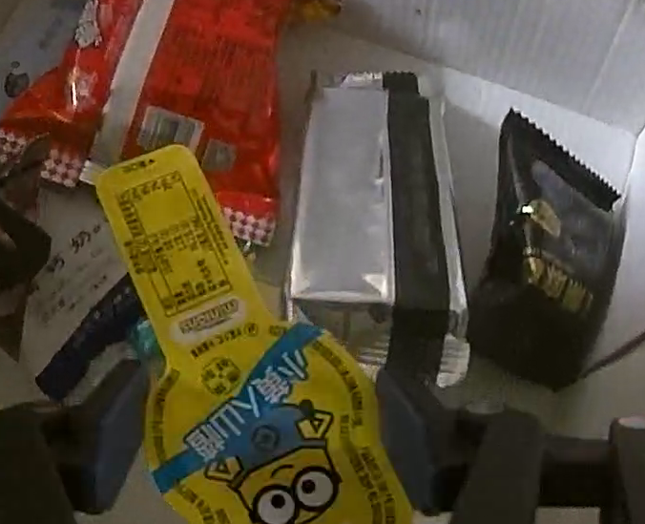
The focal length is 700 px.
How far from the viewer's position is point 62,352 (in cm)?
22.2

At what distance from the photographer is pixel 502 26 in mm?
231

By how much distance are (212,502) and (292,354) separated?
35 mm

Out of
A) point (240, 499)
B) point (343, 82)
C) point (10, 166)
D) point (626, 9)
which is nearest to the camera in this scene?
point (240, 499)

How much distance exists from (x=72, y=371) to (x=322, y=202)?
10.0 centimetres

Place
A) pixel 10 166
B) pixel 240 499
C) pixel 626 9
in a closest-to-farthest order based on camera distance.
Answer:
1. pixel 240 499
2. pixel 626 9
3. pixel 10 166

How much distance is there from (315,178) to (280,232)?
0.041 meters

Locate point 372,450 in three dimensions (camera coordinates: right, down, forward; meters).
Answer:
(0.011, 0.038, 0.142)

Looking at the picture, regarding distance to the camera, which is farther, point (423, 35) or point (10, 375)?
point (423, 35)

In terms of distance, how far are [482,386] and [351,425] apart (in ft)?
0.298

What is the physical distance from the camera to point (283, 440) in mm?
141

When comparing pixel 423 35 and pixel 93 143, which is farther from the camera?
pixel 423 35

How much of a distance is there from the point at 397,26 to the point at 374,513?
0.180 meters

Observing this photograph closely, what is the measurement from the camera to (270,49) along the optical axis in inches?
9.02

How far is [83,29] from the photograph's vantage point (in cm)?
21.7

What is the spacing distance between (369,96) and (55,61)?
0.116 meters

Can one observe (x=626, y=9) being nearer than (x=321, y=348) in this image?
No

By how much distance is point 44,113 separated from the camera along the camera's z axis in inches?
8.63

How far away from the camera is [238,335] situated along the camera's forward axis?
0.147 metres

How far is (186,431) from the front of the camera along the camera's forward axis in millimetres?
140

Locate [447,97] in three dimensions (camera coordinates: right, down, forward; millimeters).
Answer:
(47, -61, 258)

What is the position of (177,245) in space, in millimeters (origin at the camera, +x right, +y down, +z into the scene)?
(-31, -3, 152)

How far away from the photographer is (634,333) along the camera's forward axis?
0.168m
